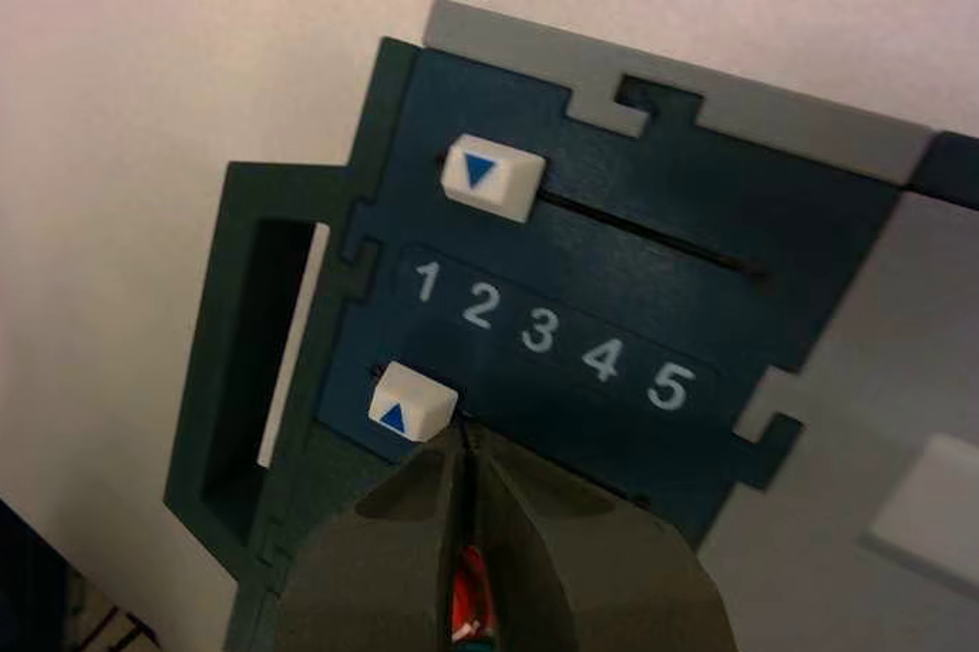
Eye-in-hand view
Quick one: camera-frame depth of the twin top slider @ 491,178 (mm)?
119
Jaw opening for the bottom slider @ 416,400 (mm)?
20
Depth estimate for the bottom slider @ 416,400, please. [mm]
140
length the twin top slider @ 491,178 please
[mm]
19
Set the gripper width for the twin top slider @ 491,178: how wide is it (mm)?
13
